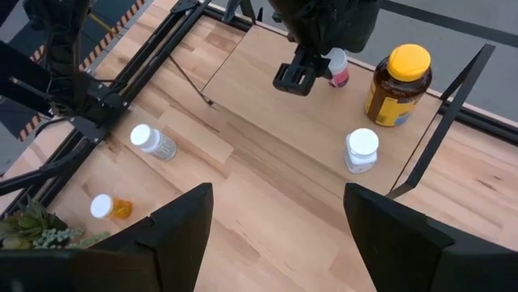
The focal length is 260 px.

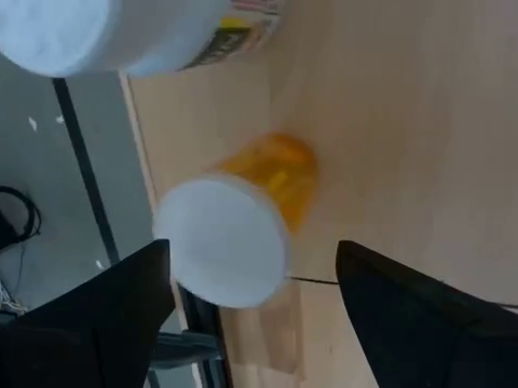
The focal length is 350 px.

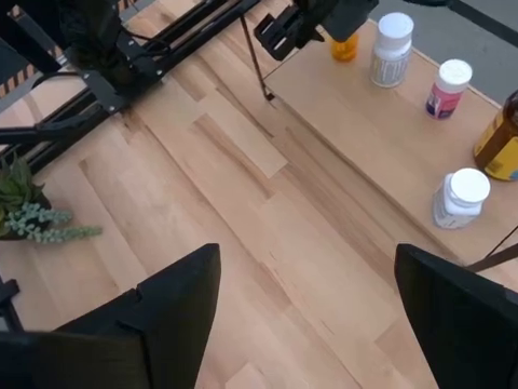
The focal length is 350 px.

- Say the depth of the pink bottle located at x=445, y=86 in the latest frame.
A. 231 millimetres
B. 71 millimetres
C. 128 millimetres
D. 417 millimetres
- D
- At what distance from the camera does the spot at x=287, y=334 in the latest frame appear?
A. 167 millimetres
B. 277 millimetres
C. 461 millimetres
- C
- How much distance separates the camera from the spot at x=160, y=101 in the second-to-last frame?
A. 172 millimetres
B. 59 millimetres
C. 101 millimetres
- A
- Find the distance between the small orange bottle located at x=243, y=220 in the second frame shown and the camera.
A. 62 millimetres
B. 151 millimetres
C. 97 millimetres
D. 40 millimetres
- C
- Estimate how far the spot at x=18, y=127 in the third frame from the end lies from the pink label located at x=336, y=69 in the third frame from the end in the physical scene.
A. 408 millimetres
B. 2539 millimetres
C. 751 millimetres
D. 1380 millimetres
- B
